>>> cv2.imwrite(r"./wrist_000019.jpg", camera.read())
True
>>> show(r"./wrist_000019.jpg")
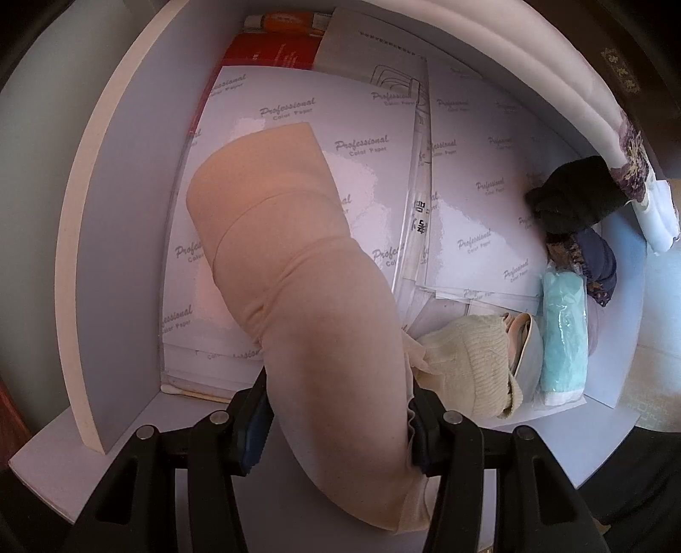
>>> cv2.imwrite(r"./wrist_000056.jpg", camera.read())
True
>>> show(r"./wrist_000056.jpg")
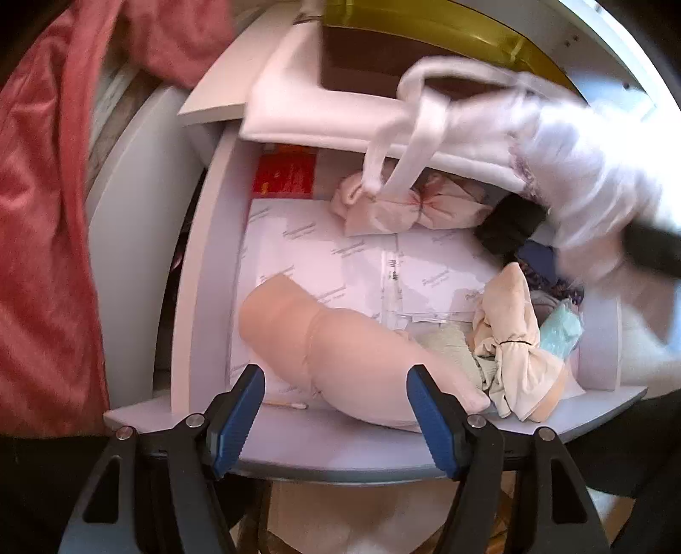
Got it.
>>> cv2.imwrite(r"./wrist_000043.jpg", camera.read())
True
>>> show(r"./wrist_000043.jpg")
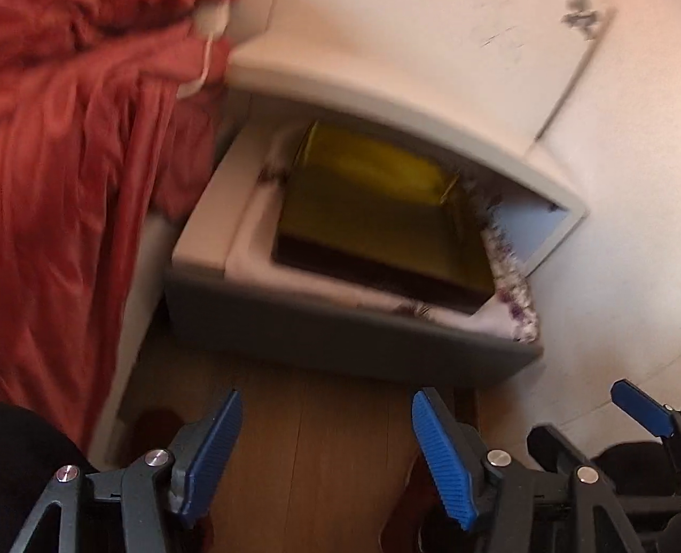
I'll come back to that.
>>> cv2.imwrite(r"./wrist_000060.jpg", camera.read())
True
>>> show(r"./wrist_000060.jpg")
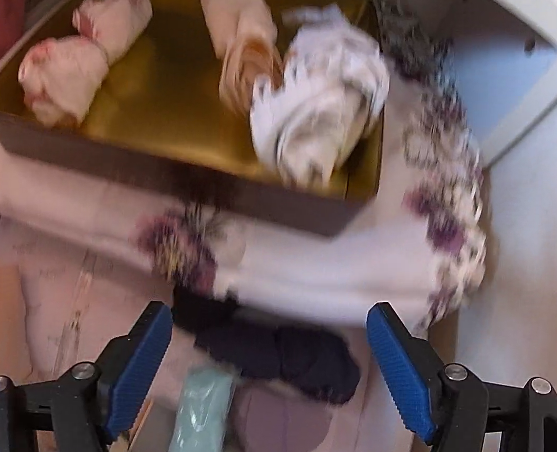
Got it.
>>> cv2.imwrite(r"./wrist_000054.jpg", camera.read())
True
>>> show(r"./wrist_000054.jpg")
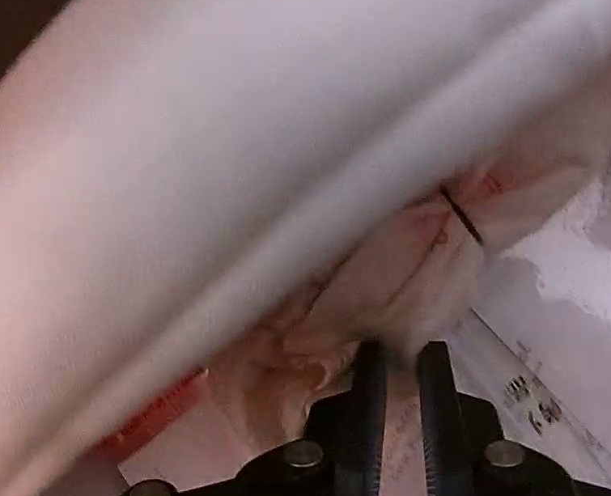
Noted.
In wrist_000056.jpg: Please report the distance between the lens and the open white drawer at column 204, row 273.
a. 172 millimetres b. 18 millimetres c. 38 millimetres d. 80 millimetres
a
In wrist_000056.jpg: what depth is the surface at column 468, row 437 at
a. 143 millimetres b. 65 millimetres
b
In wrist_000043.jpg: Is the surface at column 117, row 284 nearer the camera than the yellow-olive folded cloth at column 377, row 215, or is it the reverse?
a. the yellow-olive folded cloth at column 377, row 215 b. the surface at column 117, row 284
b
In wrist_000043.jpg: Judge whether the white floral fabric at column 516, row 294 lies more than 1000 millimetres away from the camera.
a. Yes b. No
b
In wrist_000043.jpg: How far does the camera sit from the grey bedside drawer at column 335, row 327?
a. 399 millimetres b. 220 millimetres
a
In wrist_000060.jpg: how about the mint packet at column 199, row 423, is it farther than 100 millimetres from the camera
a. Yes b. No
a
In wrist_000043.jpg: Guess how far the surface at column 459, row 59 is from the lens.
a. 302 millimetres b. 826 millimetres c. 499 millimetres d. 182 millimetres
c
